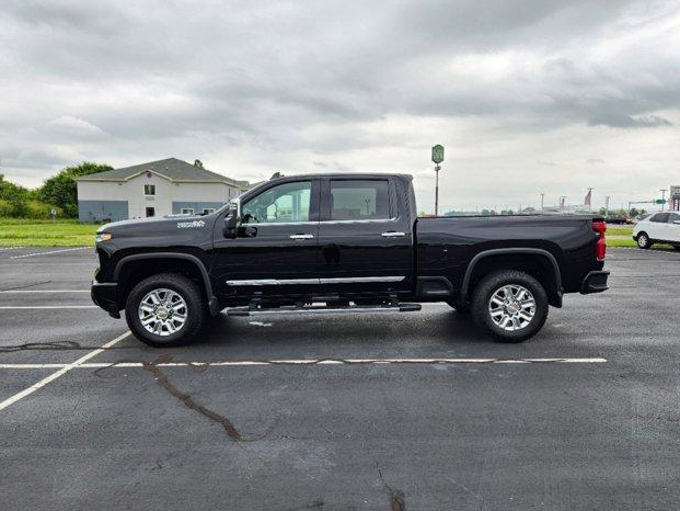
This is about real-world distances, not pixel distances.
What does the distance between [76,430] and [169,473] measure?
1.15m

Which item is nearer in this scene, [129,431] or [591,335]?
[129,431]

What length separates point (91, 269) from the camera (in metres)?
14.9

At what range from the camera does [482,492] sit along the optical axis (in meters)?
3.03

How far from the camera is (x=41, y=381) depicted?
5.12m

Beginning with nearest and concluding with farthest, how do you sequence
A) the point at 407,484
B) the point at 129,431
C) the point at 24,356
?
1. the point at 407,484
2. the point at 129,431
3. the point at 24,356

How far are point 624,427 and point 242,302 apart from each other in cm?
431

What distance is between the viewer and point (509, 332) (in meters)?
6.34

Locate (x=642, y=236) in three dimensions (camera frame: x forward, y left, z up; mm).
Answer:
(22211, -13212, 839)

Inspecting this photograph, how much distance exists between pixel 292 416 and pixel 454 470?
145 centimetres

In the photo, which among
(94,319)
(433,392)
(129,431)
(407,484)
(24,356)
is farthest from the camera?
(94,319)

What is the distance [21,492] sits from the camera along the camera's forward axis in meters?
3.07

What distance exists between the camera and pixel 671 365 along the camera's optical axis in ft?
18.0

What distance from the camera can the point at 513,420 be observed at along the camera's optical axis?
13.3 ft

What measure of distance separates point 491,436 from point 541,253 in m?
3.18

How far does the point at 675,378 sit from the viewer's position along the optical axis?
505 cm

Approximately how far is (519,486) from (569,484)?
0.32 metres

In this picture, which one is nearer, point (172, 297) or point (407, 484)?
point (407, 484)

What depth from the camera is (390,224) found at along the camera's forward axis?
6310 mm

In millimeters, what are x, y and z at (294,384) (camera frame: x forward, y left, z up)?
(4953, 446, -1250)

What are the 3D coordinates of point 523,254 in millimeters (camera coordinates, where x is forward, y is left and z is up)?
(6476, -2342, 7)

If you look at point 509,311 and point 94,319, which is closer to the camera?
point 509,311

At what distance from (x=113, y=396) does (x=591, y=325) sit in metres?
6.42
